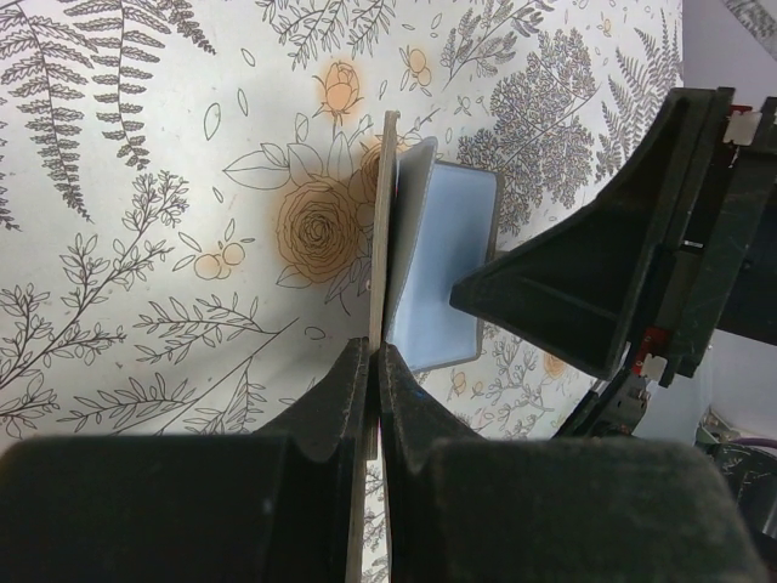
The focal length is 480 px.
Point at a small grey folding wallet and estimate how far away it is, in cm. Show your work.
Pixel: (438, 218)
Edges: (421, 369), (442, 163)
Apparent size = sqrt((442 - 421)**2 + (369 - 163)**2) = 207 px
Actual size ~ 9.9 cm
Depth = focal length * actual size / apparent size = 480 * 9.9 / 207 = 23.0 cm
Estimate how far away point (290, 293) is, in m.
0.191
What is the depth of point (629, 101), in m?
0.341
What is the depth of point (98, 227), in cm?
14.4
